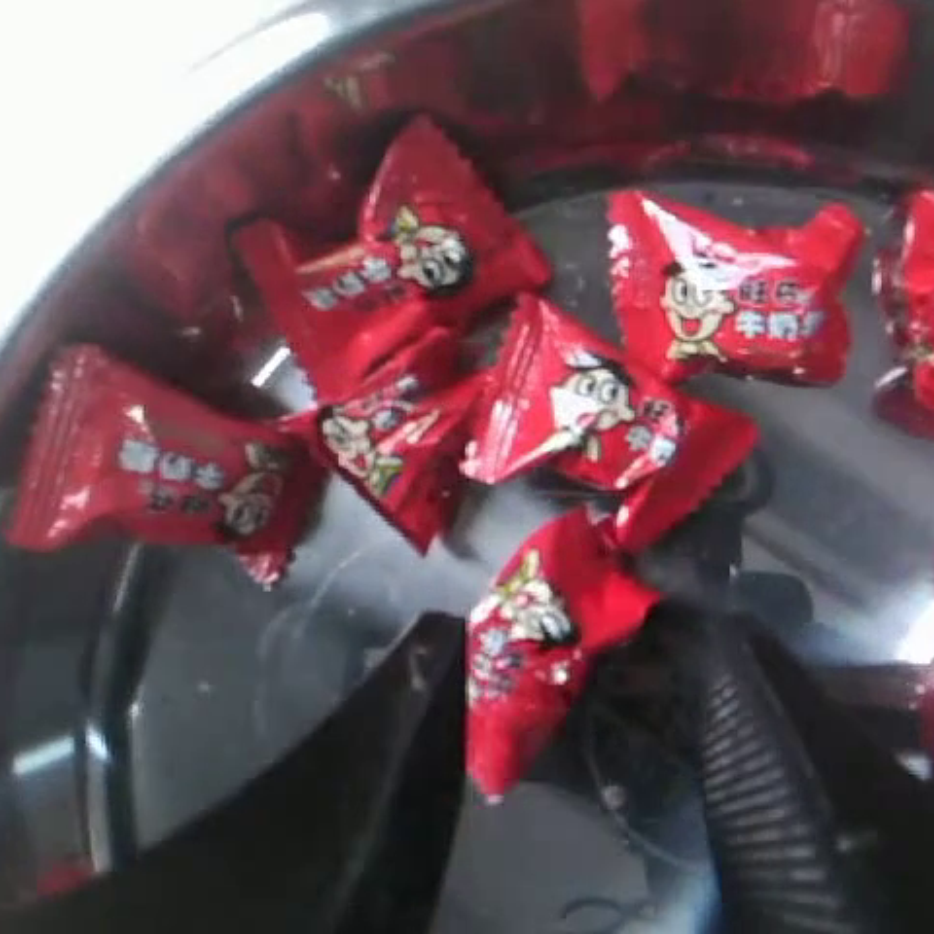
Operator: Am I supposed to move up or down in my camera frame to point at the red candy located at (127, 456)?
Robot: up
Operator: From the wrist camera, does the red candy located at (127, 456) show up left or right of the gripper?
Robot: left
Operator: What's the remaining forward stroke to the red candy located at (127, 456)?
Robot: roughly 27 mm
